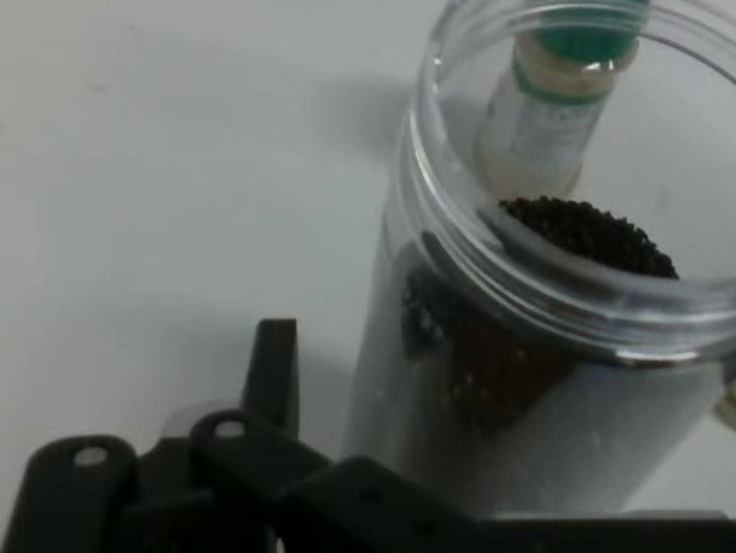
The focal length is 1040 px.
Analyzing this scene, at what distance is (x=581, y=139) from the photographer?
31.5 centimetres

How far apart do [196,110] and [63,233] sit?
6.4 cm

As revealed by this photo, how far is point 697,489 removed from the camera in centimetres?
29.9

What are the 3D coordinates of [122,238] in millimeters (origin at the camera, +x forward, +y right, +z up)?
(328, -77, 12)

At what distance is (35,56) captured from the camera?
36.4cm

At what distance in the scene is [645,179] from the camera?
1.159ft

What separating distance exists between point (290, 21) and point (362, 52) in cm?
3.0

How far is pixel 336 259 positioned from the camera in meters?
0.33

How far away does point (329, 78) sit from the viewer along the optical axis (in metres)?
0.37

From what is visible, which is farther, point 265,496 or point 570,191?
point 570,191

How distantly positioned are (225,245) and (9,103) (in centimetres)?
9.3

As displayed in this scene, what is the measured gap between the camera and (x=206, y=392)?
30.3 cm

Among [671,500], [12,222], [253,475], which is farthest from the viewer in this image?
[12,222]

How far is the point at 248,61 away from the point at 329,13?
0.126ft

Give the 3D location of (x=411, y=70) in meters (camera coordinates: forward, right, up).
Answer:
(0.372, 0.016, 0.074)

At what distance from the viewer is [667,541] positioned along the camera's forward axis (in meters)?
0.11

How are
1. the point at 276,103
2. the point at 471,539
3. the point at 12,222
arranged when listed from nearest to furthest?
1. the point at 471,539
2. the point at 12,222
3. the point at 276,103

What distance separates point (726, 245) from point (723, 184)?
0.02 m

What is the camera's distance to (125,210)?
1.094ft

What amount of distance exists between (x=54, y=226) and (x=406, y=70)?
0.13m

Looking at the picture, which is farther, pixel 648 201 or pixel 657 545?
pixel 648 201

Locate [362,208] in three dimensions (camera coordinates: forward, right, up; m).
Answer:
(0.340, -0.002, 0.022)

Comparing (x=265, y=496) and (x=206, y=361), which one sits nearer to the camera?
(x=265, y=496)
